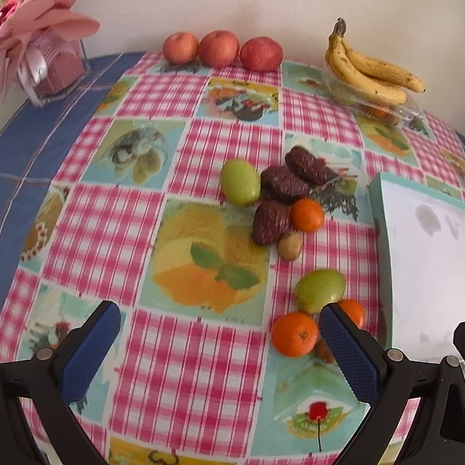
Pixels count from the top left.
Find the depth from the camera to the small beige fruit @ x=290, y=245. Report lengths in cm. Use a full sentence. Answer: The camera depth at the small beige fruit @ x=290, y=245 is 20.7 centimetres.
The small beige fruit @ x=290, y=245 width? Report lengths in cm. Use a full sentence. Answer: The real-world width of the small beige fruit @ x=290, y=245 is close to 2.2 centimetres.
